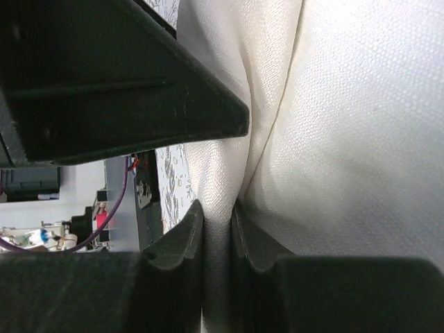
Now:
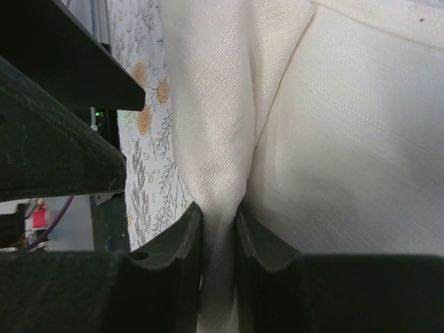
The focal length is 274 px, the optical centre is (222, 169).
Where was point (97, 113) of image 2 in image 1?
hidden
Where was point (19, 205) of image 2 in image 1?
[86, 207]
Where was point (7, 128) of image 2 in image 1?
moved
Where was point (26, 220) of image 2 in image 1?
[93, 222]
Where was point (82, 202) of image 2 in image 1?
[129, 205]
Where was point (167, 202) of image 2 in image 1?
hidden
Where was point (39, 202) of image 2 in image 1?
[101, 206]
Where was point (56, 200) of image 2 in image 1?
[112, 203]
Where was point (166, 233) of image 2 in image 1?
on the gripper
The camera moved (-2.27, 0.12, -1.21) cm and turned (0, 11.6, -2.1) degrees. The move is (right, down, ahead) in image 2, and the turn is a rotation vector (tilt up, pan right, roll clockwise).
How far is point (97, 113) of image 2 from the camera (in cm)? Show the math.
In image 1: hidden, so can't triangulate
Estimated depth: about 31.7 cm
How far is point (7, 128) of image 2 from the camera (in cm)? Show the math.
In image 1: it moved, so can't triangulate
Estimated depth: about 6.9 cm
